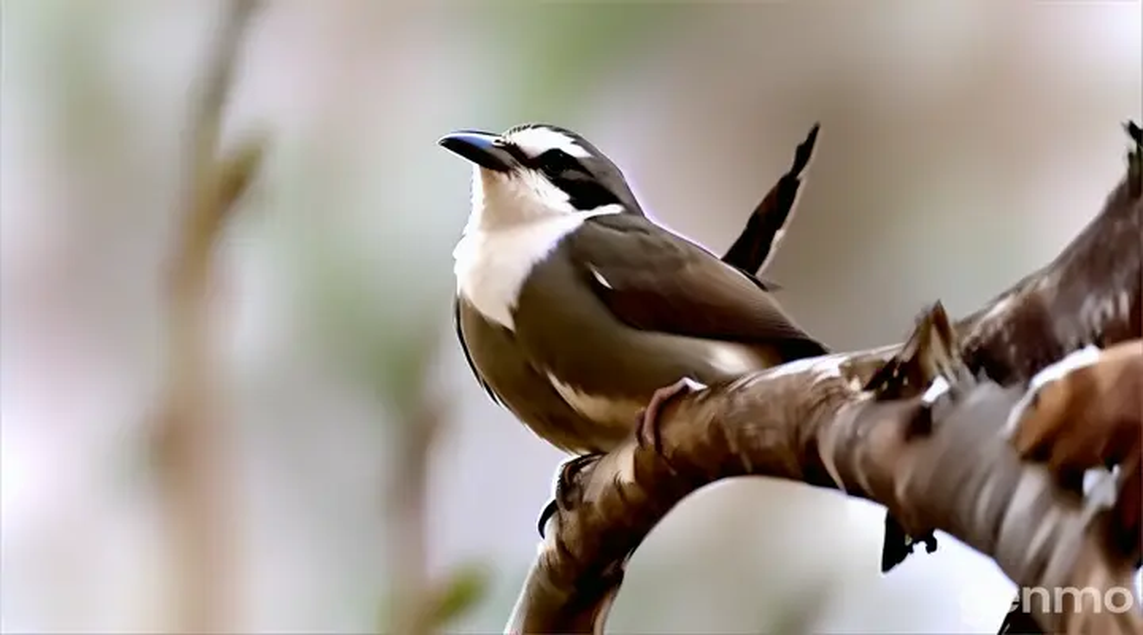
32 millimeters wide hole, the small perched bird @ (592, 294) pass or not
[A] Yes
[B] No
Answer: B
